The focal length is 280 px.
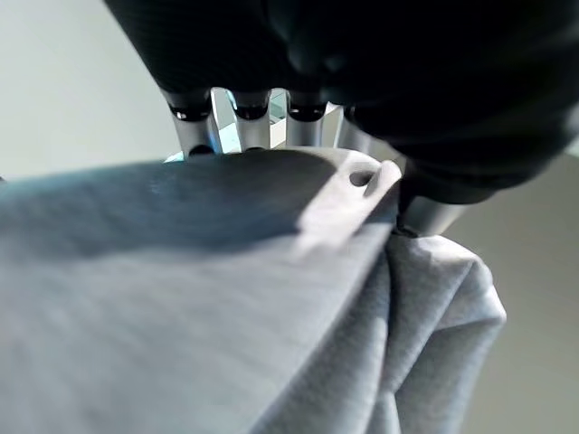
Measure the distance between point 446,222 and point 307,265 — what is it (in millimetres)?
44

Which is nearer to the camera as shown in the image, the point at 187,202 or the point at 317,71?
the point at 317,71

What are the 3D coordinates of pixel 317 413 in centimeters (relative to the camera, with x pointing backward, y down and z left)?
(-6.5, 4.2, -0.5)

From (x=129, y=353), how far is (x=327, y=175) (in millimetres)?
81

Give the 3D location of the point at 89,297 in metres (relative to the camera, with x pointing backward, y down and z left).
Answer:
(-0.079, 0.018, 0.057)

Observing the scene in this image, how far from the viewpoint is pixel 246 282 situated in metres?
0.079

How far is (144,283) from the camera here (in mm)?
81

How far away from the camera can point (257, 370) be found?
6.4 centimetres

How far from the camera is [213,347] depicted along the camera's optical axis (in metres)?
0.067

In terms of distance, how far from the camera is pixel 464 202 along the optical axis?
7.7cm

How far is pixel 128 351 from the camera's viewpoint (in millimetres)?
68

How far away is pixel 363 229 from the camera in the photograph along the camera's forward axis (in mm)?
88

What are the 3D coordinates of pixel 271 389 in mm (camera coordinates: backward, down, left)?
(-61, 34, 5)

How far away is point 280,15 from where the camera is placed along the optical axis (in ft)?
0.179

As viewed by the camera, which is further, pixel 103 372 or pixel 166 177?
pixel 166 177

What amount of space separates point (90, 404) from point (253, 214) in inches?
2.54

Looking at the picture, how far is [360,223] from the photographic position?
3.53 inches

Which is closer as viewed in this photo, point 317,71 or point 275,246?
point 317,71

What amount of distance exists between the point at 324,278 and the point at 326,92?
0.047m

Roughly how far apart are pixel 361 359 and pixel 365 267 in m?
0.025

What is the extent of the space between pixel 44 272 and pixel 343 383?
9.3 centimetres
